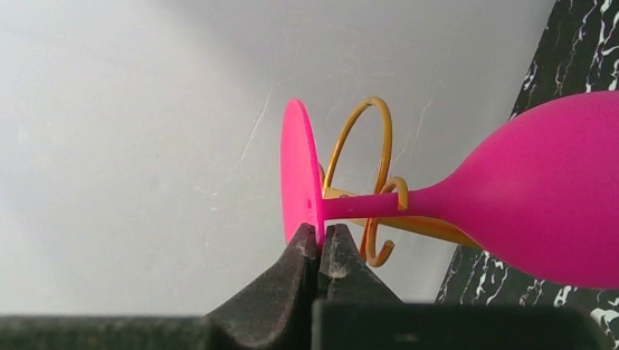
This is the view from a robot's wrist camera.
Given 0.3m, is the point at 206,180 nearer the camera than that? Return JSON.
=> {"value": false}
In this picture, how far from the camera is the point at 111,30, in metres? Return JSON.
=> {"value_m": 0.561}
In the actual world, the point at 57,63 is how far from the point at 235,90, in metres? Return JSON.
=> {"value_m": 0.196}
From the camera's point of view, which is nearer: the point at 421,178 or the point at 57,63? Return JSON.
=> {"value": "point at 57,63"}
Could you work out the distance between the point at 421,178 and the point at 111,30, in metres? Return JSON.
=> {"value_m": 0.435}
